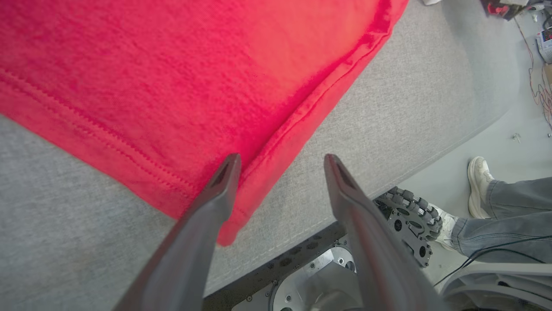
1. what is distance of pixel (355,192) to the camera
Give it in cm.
8.4 centimetres
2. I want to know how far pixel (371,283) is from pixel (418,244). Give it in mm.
483 millimetres
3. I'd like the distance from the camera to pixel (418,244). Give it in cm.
42.9 centimetres
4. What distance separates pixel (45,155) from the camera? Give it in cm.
8.3 centimetres
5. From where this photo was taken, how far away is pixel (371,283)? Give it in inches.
2.4 inches
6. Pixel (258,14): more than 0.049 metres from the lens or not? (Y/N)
Y
